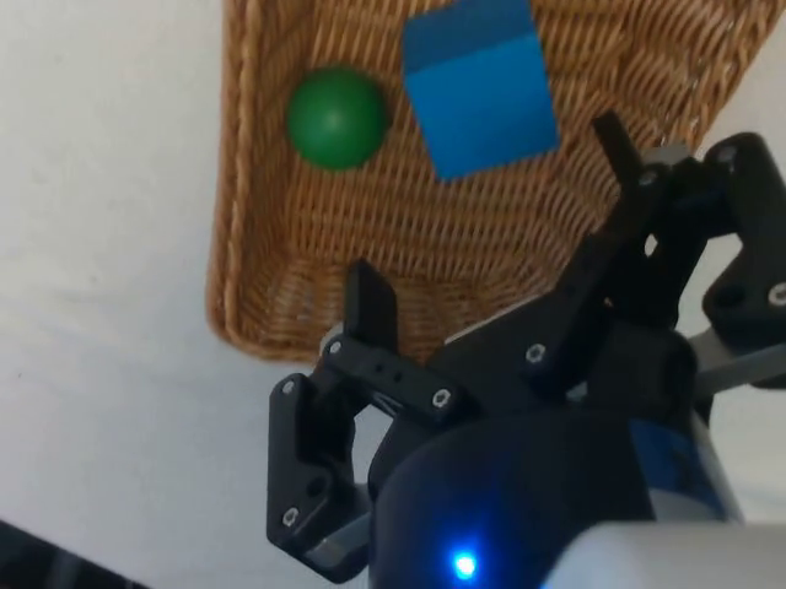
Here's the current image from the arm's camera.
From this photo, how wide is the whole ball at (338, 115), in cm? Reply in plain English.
The whole ball at (338, 115) measures 4.2cm across.
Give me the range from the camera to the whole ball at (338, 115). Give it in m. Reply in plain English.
The whole ball at (338, 115) sits 0.304m from the camera.
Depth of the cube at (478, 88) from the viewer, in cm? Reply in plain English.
Measured from the camera, the cube at (478, 88) is 27.4cm away.
